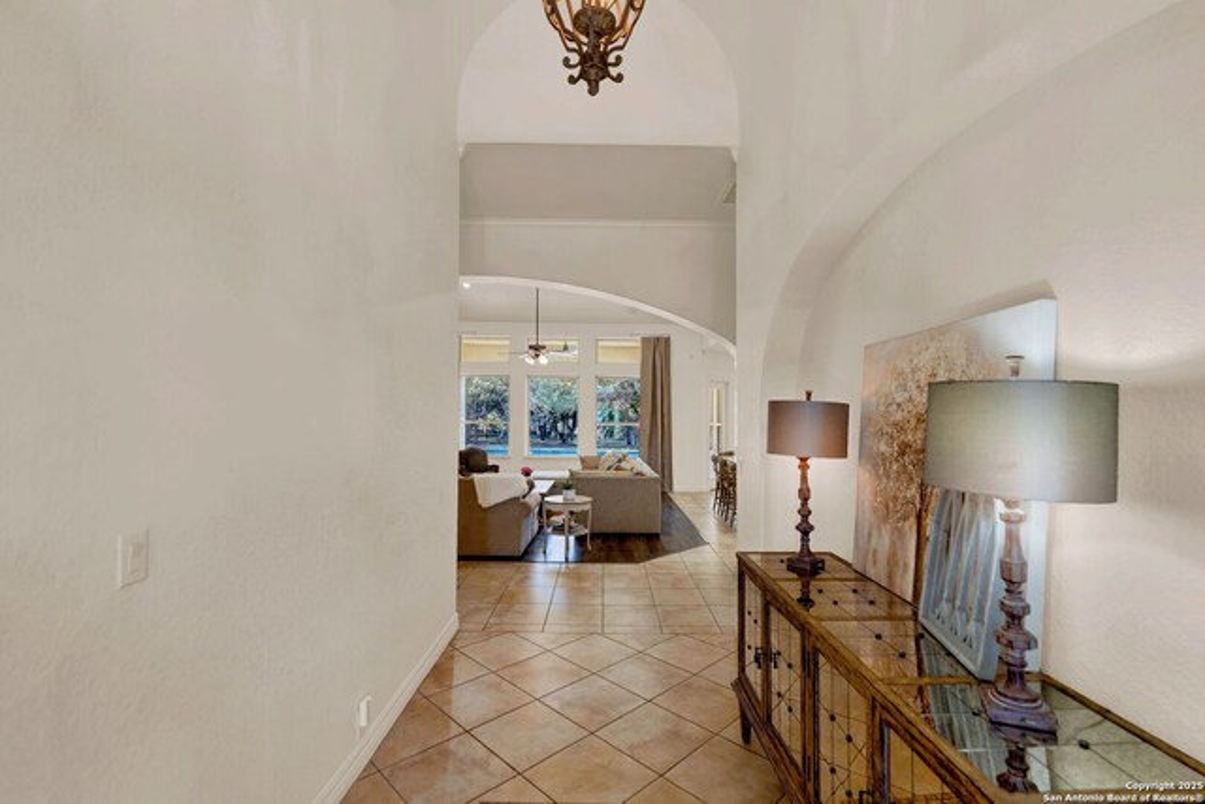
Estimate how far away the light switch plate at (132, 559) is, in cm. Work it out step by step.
Opposite edges: (132, 533), (132, 585)
True span ≈ 11.6 cm
Span in pixels = 585 - 533 = 52 px
Focal length ≈ 530 px
Depth = focal length · true span / span in pixels = 530 · 11.6 / 52 = 118.2 cm
